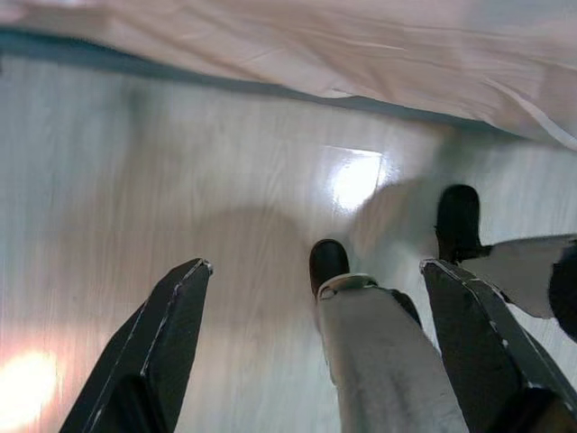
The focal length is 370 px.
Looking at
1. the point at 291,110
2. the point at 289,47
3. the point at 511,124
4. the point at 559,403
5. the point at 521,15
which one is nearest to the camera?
the point at 559,403

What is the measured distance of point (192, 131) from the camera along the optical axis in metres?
0.630

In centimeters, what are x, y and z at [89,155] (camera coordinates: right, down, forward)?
(-35.0, -10.6, 63.3)

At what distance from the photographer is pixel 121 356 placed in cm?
6.9

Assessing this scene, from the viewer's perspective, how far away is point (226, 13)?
0.898 feet

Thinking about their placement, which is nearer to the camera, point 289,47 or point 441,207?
point 289,47

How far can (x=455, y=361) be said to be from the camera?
0.091 m

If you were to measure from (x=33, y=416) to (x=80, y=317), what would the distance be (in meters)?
0.214

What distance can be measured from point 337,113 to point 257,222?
0.234m

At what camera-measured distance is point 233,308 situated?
662 millimetres

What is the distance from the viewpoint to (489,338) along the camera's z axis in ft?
0.251

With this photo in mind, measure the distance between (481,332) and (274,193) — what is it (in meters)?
0.572

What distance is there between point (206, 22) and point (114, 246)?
481 mm

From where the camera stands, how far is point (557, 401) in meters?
0.065

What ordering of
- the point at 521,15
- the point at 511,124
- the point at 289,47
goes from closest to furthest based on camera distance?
the point at 521,15
the point at 289,47
the point at 511,124

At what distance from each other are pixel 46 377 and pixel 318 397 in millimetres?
504

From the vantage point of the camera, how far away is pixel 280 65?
0.339 meters

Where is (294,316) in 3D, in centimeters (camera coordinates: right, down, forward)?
(0.4, 18.0, 66.7)

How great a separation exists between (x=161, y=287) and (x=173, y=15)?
0.896 feet

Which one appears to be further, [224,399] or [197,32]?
[224,399]

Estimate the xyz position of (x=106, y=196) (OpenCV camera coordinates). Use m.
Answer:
(-0.324, -0.036, 0.639)

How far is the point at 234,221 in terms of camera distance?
646mm

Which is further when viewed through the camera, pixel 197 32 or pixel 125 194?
pixel 125 194
